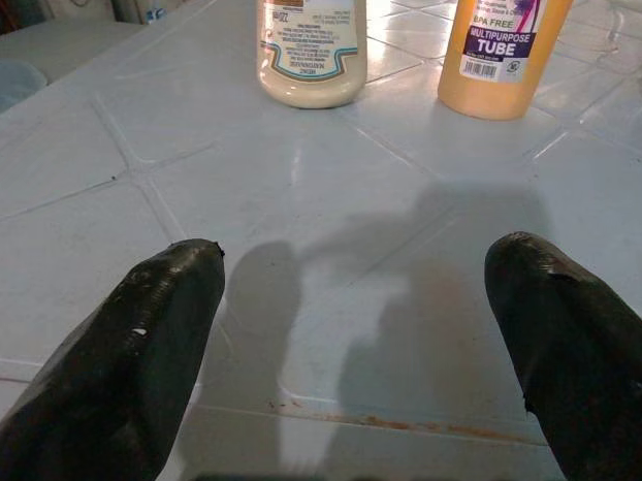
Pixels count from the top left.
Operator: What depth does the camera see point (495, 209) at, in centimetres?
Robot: Maybe 16.7 centimetres.
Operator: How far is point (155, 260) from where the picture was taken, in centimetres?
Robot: It's 8.1 centimetres away.
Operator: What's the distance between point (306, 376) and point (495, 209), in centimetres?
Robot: About 10.5 centimetres, straight-line.
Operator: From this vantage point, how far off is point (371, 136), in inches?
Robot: Somewhere near 8.4 inches.
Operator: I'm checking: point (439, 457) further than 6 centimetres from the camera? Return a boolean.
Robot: True
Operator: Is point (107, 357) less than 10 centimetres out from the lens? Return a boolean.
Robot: True
